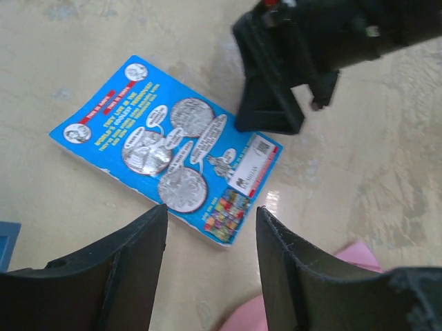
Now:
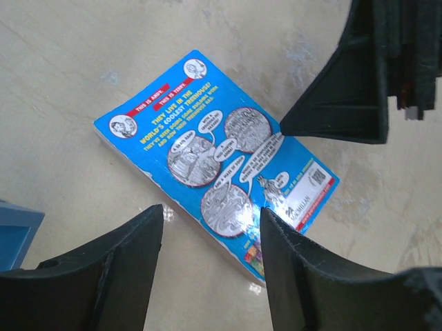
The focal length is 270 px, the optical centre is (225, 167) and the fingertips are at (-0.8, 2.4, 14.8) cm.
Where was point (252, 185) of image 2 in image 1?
[203, 164]
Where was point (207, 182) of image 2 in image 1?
[161, 169]
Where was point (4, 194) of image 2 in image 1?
out of view
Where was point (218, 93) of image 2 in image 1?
[160, 90]
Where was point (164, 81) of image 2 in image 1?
[109, 87]
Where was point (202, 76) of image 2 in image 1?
[144, 78]
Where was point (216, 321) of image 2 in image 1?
[192, 290]
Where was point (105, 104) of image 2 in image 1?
[60, 118]
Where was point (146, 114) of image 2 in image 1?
[97, 119]
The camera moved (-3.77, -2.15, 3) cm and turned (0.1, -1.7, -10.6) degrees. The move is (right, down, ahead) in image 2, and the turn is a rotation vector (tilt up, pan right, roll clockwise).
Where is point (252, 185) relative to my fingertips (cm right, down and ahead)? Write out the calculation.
Match in image 1: (203, 164)
Lens distortion: small
Corrected for the turn = (203, 164) rotated by (-0.1, 1.7, 10.6) degrees = (212, 161)
Parallax in x = 212 - 252 = -40 px
Pixels from centre = 212 - 225 = -13 px
Depth = (focal length * move right - pixels from centre * move ahead) / parallax = (270 * (-3.77) - (-13) * 3) / (-40) = (-1017.9 - (-39)) / (-40) = -978.9 / (-40) = 24.5 cm
Right of the camera = (x - centre x) * depth / focal length = (252 - 225) * 24.5 / 270 = 2.5 cm
Down from the camera = (y - centre y) * depth / focal length = (185 - 167) * 24.5 / 270 = 1.6 cm
From the fingertips = (right, down, depth) - fingertips = (2.5, 1.6, 24.5) - (-0.8, 2.4, 14.8) = (3.3, -0.8, 9.7) cm
Between the fingers? no
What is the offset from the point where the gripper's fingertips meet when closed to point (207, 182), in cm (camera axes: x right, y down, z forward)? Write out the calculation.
Match in image 1: (161, 169)
Lens distortion: small
Corrected for the turn = (161, 169) rotated by (-0.1, 1.7, 10.6) degrees = (170, 158)
Parallax in x = 170 - 207 = -37 px
Pixels from centre = 170 - 225 = -55 px
Depth = (focal length * move right - pixels from centre * move ahead) / parallax = (270 * (-3.77) - (-55) * 3) / (-37) = (-1017.9 - (-165)) / (-37) = -852.9 / (-37) = 23.1 cm
Right of the camera = (x - centre x) * depth / focal length = (207 - 225) * 23.1 / 270 = -1.5 cm
Down from the camera = (y - centre y) * depth / focal length = (182 - 167) * 23.1 / 270 = 1.3 cm
From the fingertips = (right, down, depth) - fingertips = (-1.5, 1.3, 23.1) - (-0.8, 2.4, 14.8) = (-0.7, -1.1, 8.3) cm
Between the fingers? no
